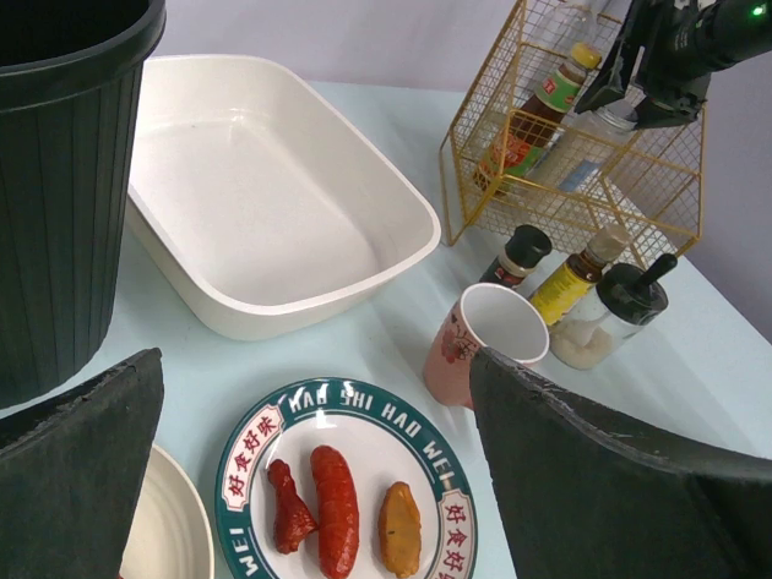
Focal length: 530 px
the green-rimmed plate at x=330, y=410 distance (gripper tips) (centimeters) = 30.1
